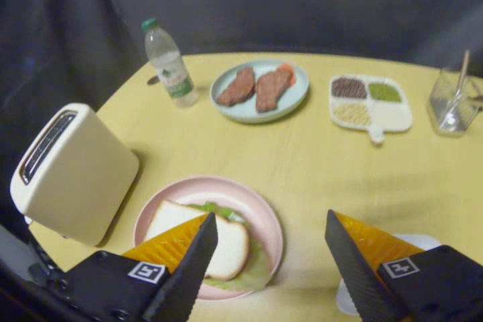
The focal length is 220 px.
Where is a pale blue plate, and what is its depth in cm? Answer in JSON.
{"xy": [243, 113], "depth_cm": 42.7}
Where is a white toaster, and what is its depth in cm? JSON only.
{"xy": [94, 162], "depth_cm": 24.2}
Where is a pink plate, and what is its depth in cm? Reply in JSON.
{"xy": [198, 190], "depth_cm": 30.2}
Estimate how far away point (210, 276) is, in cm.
20.8
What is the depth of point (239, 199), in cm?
28.9
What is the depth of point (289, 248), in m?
0.250
